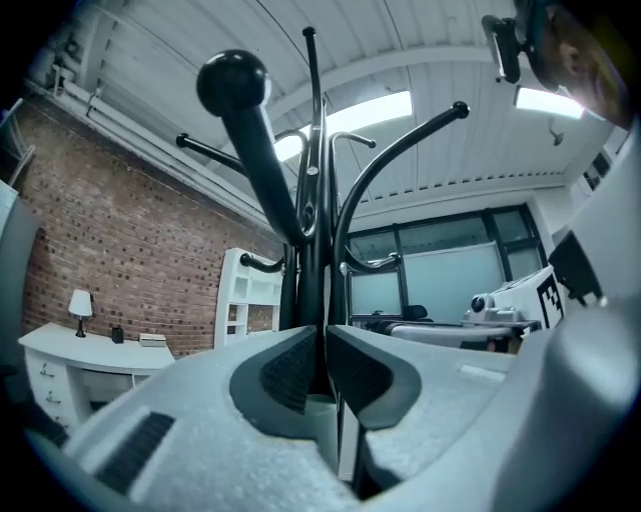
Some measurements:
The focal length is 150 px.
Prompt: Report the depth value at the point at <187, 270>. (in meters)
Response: 1.40 metres

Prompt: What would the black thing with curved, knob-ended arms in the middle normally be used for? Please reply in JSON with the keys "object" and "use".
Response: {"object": "coat stand", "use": "hanging coats, hats and bags"}

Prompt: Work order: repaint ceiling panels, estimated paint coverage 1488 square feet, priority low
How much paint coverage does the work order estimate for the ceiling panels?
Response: 1488 square feet

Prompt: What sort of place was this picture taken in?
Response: An indoor office-like room

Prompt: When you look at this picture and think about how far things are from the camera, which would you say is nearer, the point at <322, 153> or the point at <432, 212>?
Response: The point at <322, 153>

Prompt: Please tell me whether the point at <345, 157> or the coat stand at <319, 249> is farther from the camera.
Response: The point at <345, 157>

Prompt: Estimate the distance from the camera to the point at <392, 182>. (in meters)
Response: 1.96 metres

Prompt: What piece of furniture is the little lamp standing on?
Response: The lamp is on the white desk by the brick wall.

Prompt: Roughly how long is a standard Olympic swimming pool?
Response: An Olympic swimming pool is 50 metres long.

